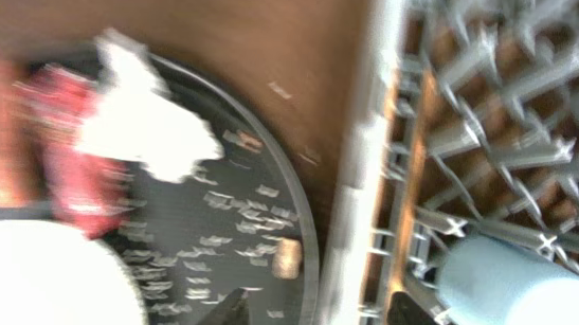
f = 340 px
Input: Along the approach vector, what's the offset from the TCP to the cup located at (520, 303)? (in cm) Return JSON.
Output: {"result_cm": 6.7}
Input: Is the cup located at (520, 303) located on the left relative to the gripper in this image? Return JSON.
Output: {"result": false}
